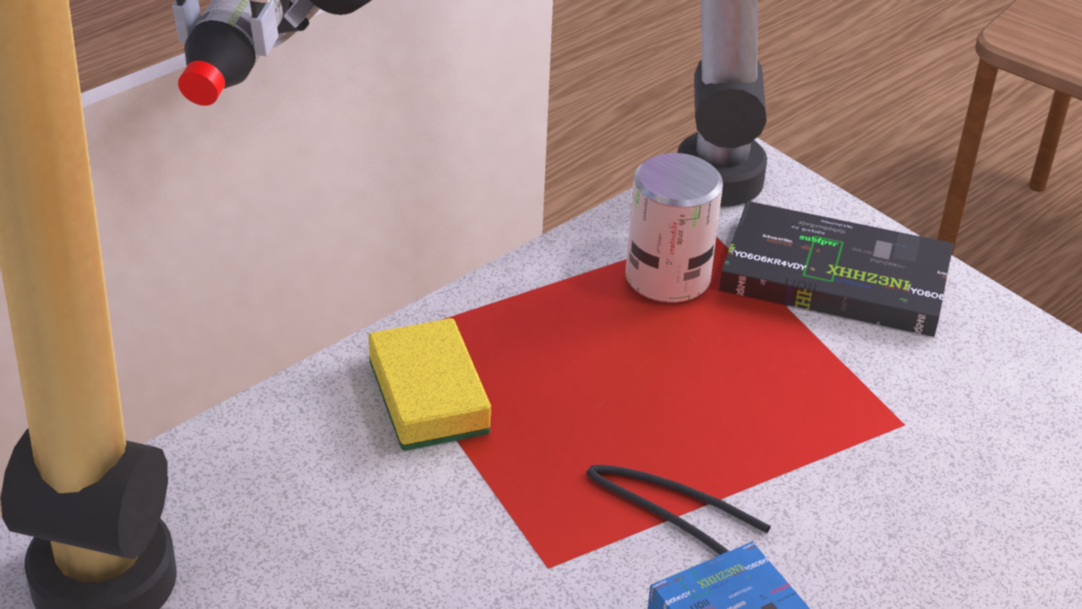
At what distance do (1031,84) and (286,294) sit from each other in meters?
1.79

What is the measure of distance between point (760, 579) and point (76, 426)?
44.2 cm

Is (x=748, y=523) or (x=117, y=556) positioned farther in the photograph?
(x=748, y=523)

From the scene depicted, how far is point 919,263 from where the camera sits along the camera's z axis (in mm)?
1470

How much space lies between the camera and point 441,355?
4.418 feet

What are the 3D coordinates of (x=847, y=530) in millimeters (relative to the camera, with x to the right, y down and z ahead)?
(228, 168, 1261)

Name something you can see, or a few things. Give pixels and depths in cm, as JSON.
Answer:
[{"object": "bottle", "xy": [221, 50], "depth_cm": 119.8}, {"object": "sponge", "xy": [428, 384], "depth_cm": 132.1}]

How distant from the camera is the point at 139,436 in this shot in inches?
68.20

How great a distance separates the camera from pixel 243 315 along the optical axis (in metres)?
1.75

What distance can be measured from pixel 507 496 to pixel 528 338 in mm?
181

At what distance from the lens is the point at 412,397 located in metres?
1.31

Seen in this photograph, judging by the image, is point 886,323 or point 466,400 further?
point 886,323

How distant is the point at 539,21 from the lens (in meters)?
1.83

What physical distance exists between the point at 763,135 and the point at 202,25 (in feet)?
5.99

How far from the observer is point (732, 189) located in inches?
60.84

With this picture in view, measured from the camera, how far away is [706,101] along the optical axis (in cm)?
149.3

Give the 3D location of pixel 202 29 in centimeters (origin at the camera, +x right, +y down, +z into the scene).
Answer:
(-24.0, -19.5, 120.4)

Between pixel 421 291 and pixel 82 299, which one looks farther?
pixel 421 291
